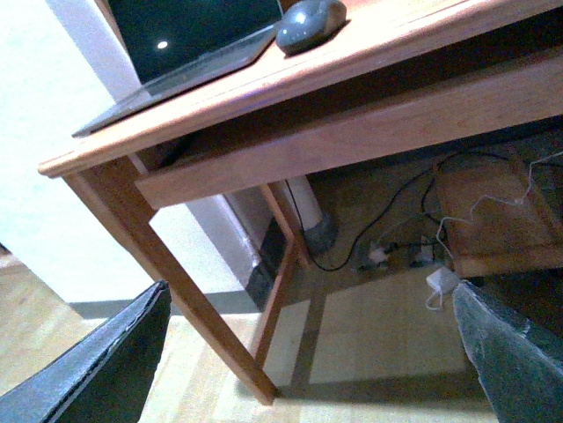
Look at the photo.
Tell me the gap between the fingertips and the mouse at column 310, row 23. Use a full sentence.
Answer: The distance from the fingertips to the mouse at column 310, row 23 is 296 mm.
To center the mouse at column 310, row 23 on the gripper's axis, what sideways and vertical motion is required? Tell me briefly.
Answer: Go 17 mm right and 62 mm up.
